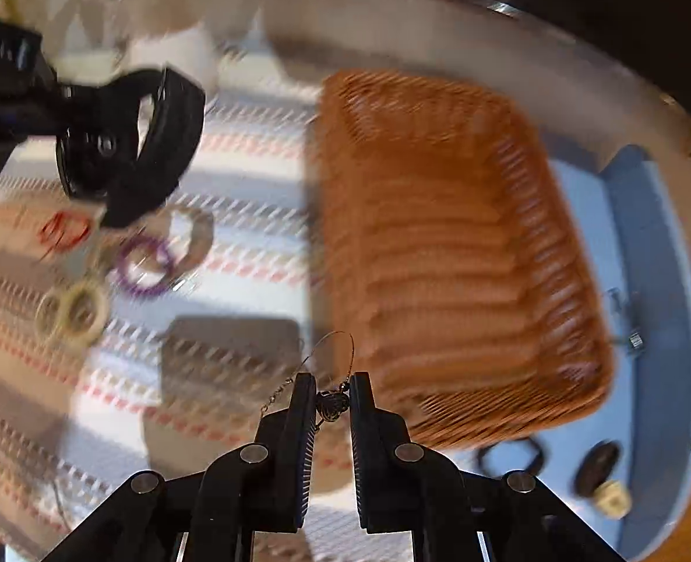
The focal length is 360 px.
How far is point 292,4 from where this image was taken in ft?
1.013

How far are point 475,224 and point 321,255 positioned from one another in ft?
0.422

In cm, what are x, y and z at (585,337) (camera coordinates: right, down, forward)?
(16.7, 3.8, 20.7)

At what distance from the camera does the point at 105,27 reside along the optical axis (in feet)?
1.069

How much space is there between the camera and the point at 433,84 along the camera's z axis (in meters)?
0.281

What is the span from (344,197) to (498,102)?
0.201 meters

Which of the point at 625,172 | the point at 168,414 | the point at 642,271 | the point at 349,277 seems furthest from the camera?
the point at 625,172

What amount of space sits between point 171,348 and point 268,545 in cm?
15.3

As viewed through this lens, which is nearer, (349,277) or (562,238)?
(349,277)

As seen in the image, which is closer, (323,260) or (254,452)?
(254,452)

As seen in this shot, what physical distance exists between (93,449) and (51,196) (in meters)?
0.269

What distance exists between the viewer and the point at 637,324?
0.865 ft

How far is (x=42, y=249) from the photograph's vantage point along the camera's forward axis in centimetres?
25.7

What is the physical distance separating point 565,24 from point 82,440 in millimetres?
475

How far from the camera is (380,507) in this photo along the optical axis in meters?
0.067

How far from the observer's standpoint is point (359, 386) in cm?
10.8

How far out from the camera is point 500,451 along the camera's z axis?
8.60 inches

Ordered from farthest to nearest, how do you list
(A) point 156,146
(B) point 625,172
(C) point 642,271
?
(B) point 625,172 → (C) point 642,271 → (A) point 156,146

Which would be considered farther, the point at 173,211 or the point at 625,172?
the point at 625,172

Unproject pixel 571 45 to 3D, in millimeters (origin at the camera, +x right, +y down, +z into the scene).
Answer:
(246, -255, 268)

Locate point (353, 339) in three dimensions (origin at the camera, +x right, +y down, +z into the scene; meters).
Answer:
(0.004, 0.030, 0.183)

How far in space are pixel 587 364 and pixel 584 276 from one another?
6.2 centimetres

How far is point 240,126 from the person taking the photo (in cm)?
33.2
